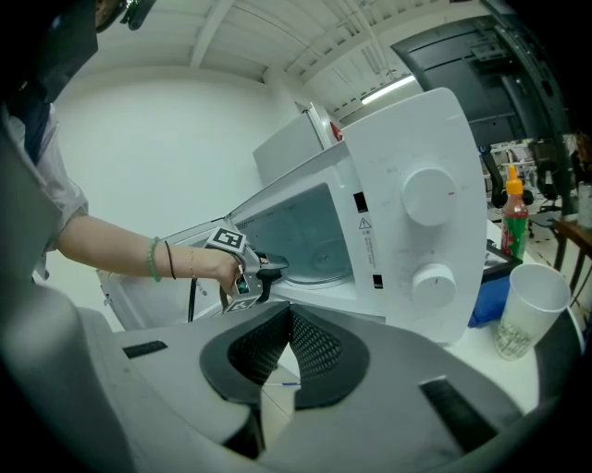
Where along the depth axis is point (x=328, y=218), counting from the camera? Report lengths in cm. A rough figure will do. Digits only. 47
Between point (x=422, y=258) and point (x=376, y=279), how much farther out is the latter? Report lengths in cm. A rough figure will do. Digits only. 7
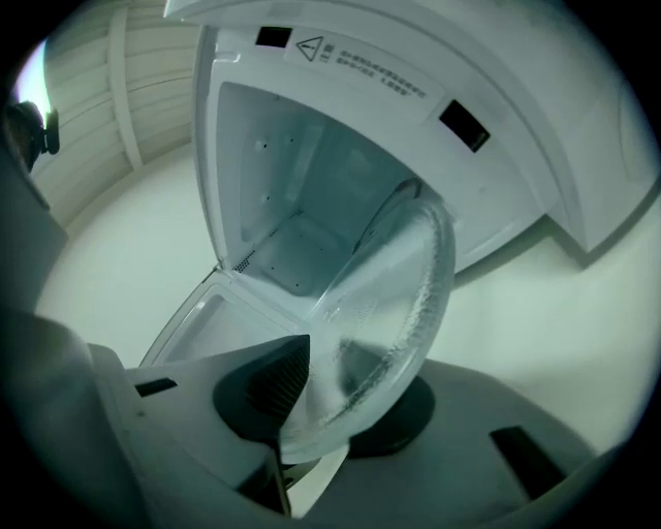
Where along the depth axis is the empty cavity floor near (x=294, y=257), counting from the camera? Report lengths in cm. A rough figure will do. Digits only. 36
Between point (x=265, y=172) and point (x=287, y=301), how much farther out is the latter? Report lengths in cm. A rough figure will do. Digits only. 7
